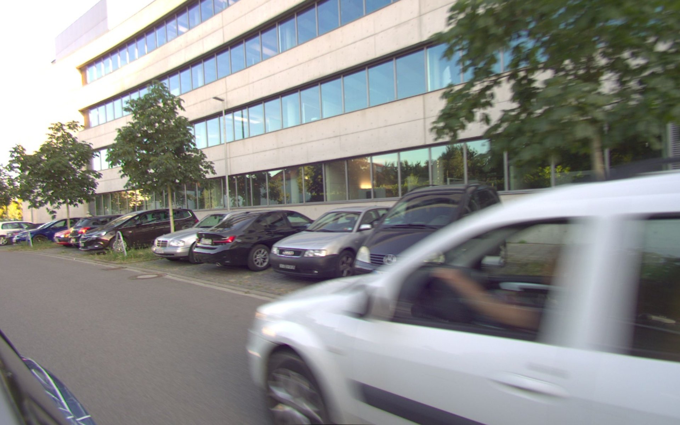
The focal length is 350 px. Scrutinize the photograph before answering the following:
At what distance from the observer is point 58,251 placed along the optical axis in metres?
15.9

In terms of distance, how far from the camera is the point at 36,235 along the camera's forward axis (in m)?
19.4

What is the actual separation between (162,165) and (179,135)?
65.6 inches

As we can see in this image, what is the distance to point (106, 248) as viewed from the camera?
13341mm

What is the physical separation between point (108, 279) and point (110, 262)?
3364 mm

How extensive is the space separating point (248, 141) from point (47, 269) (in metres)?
10.1

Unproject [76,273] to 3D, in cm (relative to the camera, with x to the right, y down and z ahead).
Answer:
(-698, 165, 954)

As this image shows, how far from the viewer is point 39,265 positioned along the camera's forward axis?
1154 centimetres

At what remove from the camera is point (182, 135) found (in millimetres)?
12208

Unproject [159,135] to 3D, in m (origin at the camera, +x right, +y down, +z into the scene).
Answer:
(-6.06, -2.55, 12.24)

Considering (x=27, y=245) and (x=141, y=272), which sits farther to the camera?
(x=27, y=245)

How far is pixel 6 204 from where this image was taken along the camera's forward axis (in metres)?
24.1

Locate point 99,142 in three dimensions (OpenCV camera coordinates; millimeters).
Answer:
(-18546, -5232, 27841)

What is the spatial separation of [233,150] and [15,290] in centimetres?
1254

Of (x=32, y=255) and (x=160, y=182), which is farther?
(x=32, y=255)

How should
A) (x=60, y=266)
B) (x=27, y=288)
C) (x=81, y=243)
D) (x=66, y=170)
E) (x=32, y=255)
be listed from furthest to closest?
(x=66, y=170), (x=32, y=255), (x=81, y=243), (x=60, y=266), (x=27, y=288)

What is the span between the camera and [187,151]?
1301 centimetres

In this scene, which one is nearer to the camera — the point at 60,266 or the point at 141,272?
the point at 141,272

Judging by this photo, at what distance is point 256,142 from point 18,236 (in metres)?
14.1

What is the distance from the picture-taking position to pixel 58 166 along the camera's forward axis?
55.6 feet

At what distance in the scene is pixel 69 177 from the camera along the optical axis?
59.9 ft

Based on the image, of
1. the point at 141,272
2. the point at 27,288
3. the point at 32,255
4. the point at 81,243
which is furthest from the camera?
the point at 32,255

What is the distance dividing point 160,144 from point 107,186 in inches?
747
